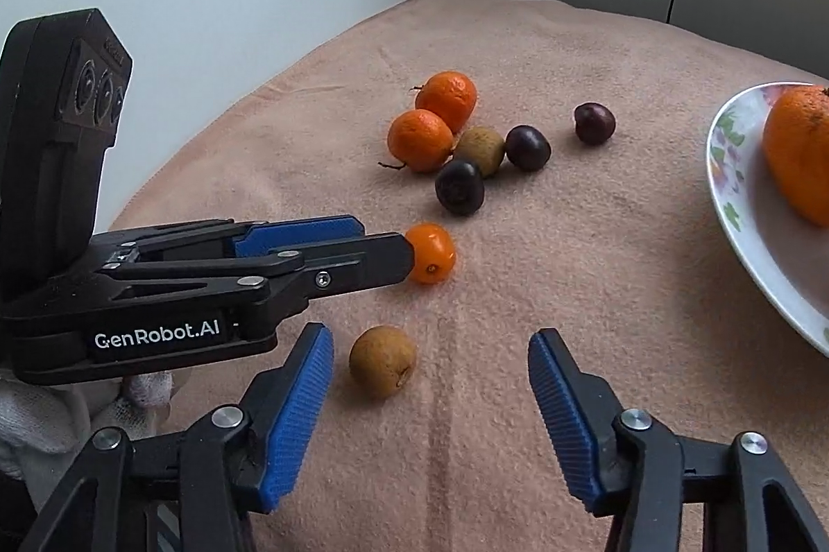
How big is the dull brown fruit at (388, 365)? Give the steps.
Actual span ~ 2.5 cm
Opposite edges: (359, 336), (406, 383)
Span in the image = sqrt((406 - 359)**2 + (383 - 336)**2) = 66 px
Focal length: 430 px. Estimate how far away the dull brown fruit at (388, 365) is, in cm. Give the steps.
Depth = focal length * actual span / span in the image = 430 * 2.5 / 66 = 16.3 cm
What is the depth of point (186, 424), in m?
0.167
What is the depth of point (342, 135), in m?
0.293
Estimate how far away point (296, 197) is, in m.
0.259
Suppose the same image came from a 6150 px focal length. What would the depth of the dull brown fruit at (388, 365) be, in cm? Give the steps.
Depth = focal length * actual span / span in the image = 6150 * 2.5 / 66 = 233.0 cm
